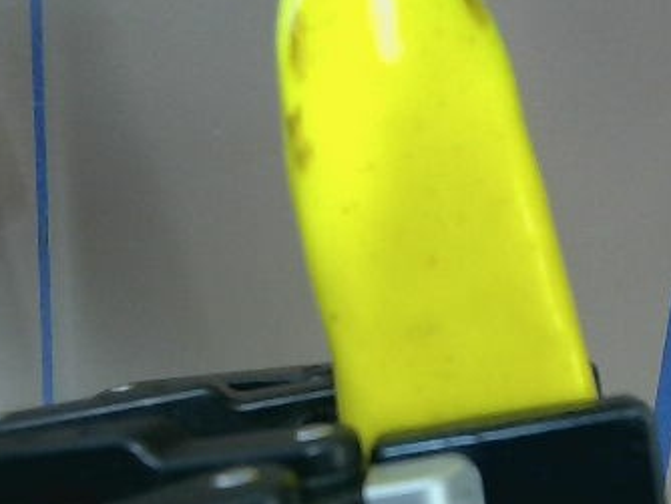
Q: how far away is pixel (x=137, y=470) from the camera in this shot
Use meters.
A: 0.127 m
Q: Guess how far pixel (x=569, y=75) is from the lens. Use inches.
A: 15.1 in
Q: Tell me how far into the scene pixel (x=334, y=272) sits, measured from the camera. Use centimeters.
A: 12.7 cm
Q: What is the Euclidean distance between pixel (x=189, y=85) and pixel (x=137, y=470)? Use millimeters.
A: 405 mm
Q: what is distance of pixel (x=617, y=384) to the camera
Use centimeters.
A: 39.1 cm
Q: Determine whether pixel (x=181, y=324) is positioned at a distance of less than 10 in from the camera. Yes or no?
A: no
